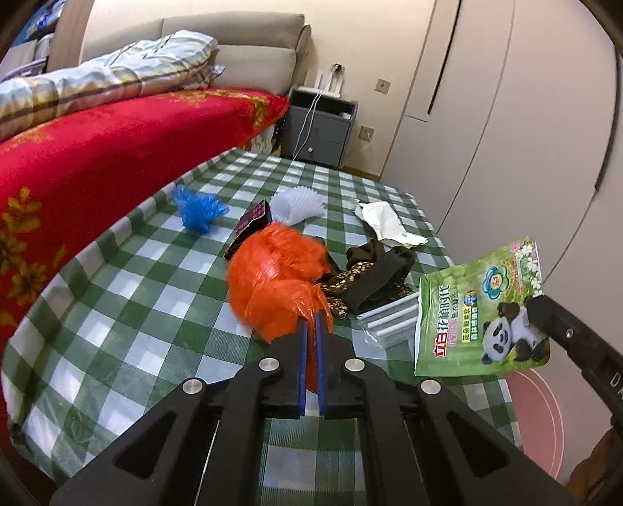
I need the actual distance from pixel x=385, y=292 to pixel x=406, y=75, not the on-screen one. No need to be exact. 1570mm
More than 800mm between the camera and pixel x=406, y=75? yes
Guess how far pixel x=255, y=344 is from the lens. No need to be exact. 184mm
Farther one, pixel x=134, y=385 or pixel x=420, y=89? pixel x=420, y=89
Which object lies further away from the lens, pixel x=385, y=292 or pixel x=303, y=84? pixel x=303, y=84
